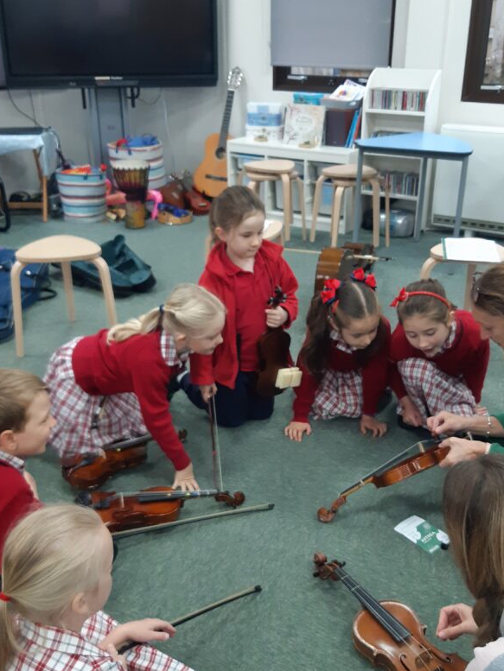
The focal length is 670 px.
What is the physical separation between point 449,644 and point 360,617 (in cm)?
23

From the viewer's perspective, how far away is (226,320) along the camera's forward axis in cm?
248

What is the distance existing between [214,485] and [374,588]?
688 mm

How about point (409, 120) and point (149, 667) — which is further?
point (409, 120)

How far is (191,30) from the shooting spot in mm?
5485

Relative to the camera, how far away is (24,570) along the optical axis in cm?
111

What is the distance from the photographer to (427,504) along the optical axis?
222 cm

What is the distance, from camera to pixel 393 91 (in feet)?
15.4

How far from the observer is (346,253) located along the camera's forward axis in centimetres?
334

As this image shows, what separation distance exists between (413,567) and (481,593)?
2.98ft

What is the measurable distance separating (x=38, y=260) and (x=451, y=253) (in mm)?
1901

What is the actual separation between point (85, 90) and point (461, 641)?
5.35 meters

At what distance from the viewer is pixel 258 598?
1875 millimetres

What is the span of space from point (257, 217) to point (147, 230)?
2916 millimetres

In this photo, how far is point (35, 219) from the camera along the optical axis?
5539 millimetres

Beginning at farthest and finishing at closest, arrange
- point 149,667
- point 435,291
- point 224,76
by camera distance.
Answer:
point 224,76 > point 435,291 > point 149,667

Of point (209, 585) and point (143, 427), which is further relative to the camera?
point (143, 427)

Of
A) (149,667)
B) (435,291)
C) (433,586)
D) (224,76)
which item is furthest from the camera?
(224,76)

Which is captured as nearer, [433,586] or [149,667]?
[149,667]

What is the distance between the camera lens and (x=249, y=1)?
5.47 meters

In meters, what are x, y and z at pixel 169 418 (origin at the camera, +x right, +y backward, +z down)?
(-0.27, -2.23, 0.28)

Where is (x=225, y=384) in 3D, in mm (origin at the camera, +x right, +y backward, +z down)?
(-102, -2578, 189)

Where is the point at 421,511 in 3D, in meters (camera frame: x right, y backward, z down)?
(0.56, -2.20, 0.59)
